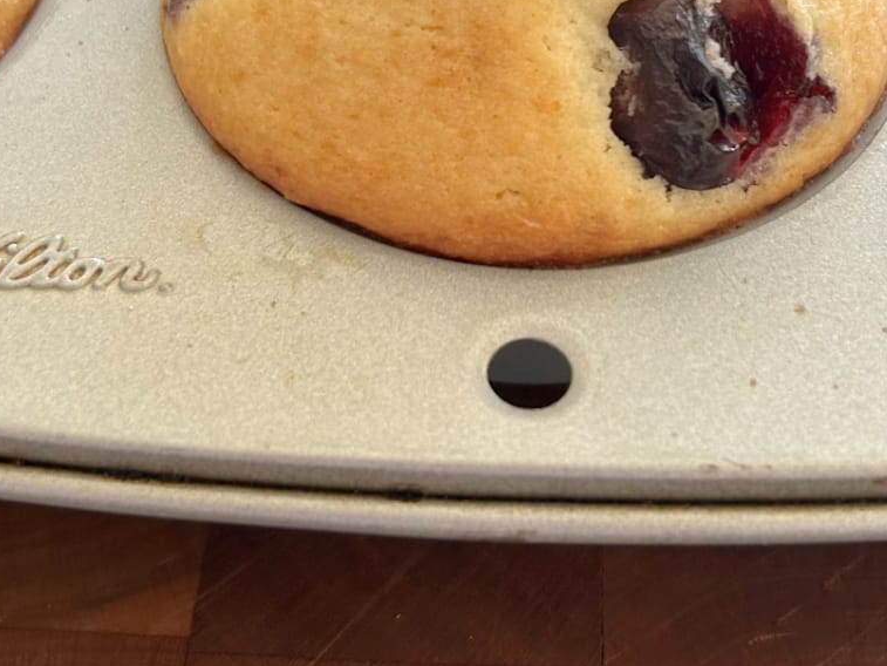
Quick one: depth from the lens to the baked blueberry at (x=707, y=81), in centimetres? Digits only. 18.3
